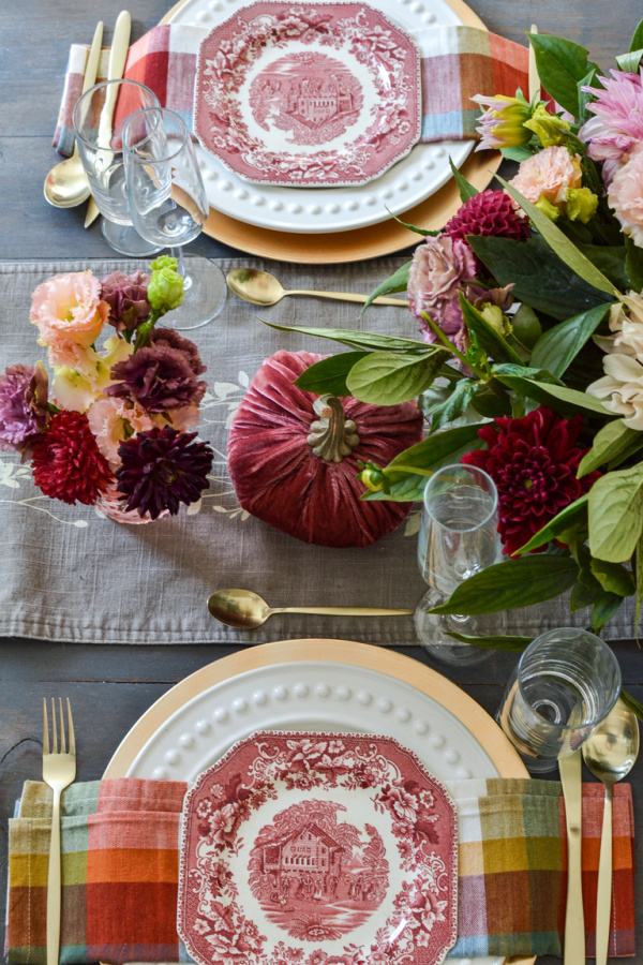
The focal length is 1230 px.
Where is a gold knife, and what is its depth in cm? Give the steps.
Pixel: (113, 91)
Edge pixels: (87, 226), (125, 10)
Size in pixels = sqrt((125 - 87)^2 + (226 - 10)^2) = 219 px
Actual size: about 21.2 cm
Depth = focal length * actual size / size in pixels = 1230 * 21.2 / 219 = 119.1 cm
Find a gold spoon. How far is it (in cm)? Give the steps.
Pixel: (259, 609)
Edge pixels: (208, 607), (412, 613)
Size in pixels = sqrt((412 - 208)^2 + (613 - 607)^2) = 204 px
Actual size: about 16.5 cm
Depth = focal length * actual size / size in pixels = 1230 * 16.5 / 204 = 99.5 cm
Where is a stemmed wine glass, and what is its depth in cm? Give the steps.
Pixel: (170, 206)
Edge pixels: (145, 109), (203, 324)
Size in pixels = sqrt((203 - 145)^2 + (324 - 109)^2) = 223 px
Actual size: about 18.9 cm
Depth = focal length * actual size / size in pixels = 1230 * 18.9 / 223 = 104.2 cm
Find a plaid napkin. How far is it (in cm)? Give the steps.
Pixel: (439, 53)
Edge pixels: (66, 78), (526, 75)
Size in pixels = sqrt((526 - 66)^2 + (78 - 75)^2) = 460 px
Actual size: about 43.4 cm
Depth = focal length * actual size / size in pixels = 1230 * 43.4 / 460 = 116.0 cm
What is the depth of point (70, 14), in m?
1.24
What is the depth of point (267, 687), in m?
0.95
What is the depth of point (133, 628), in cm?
99.7
